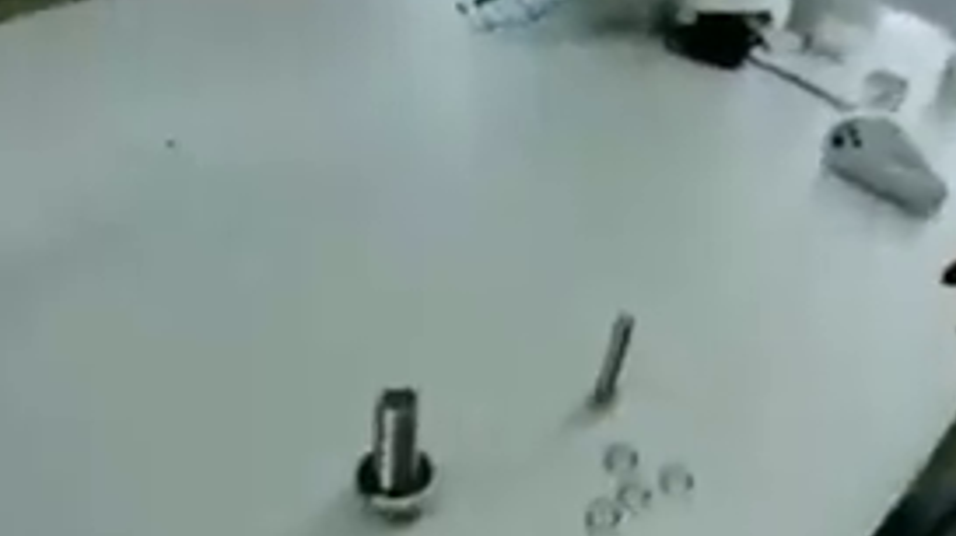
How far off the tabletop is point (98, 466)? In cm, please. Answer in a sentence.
Point (98, 466) is 0.0 cm above the tabletop.
